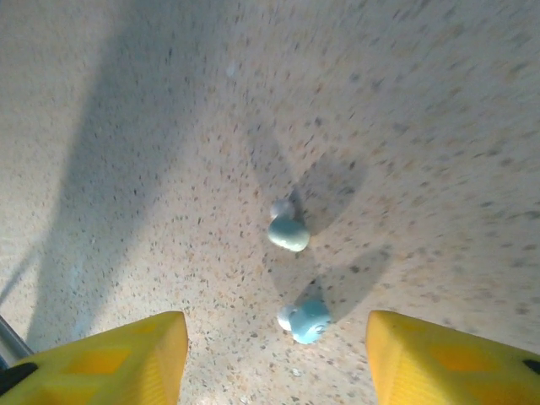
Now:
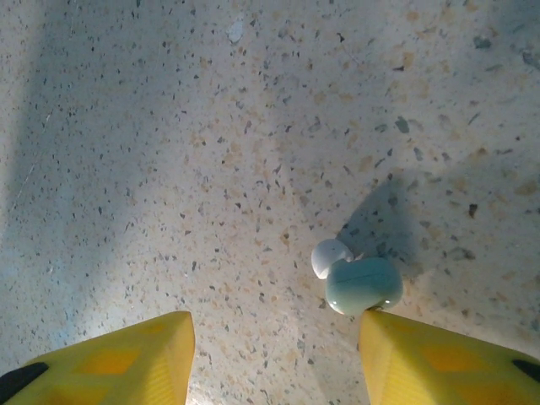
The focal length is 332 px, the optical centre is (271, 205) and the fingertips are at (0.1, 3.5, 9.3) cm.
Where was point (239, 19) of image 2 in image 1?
[232, 63]
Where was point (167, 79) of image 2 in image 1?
[187, 101]
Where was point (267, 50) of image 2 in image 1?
[248, 81]
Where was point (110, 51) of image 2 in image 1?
[149, 83]
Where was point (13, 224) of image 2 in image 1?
[64, 211]
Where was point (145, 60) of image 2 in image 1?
[172, 89]
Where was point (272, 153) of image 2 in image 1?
[250, 142]
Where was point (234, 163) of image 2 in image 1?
[227, 151]
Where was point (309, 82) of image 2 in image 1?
[270, 101]
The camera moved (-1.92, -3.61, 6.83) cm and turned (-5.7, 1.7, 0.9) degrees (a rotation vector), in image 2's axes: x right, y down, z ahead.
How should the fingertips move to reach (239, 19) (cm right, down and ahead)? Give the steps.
In image 1: (232, 63)
Lens distortion: small
Without the rotation = (232, 63) rotated by (5.7, -1.7, -0.9) degrees = (217, 22)
Parallax in x = 217 − 239 = -22 px
Pixels from centre = 217 − 271 = -54 px
Depth = (focal length × move right − pixels from centre × move ahead) ÷ parallax = (332 × (-1.92) − (-54) × 6.83) ÷ (-22) = (-637.44 − (-368.82)) ÷ (-22) = -268.62 ÷ (-22) = 12.2 cm
Right of the camera = (x − centre x) × depth ÷ focal length = (239 − 271) × 12.2 ÷ 332 = -1.2 cm
Down from the camera = (y − centre y) × depth ÷ focal length = (19 − 205) × 12.2 ÷ 332 = -6.8 cm
From the fingertips = (right, down, depth) − fingertips = (-1.2, -6.8, 12.2) − (0.1, 3.5, 9.3) = (-1.3, -10.3, 2.9) cm
Would the fingertips close on that exact spot? no
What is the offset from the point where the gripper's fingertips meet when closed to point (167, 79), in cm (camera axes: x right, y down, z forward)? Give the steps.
In image 1: (187, 101)
Lens distortion: small, but the point shifts too little to triangulate reliably
Depth by eye ≈ 14.4 cm
Right of the camera = (x − centre x) × depth ÷ focal length = (167 − 271) × 14.4 ÷ 332 = -4.5 cm
Down from the camera = (y − centre y) × depth ÷ focal length = (79 − 205) × 14.4 ÷ 332 = -5.5 cm
From the fingertips = (right, down, depth) − fingertips = (-4.5, -5.5, 14.4) − (0.1, 3.5, 9.3) = (-4.6, -9.0, 5.1) cm
Would the fingertips close on that exact spot? no
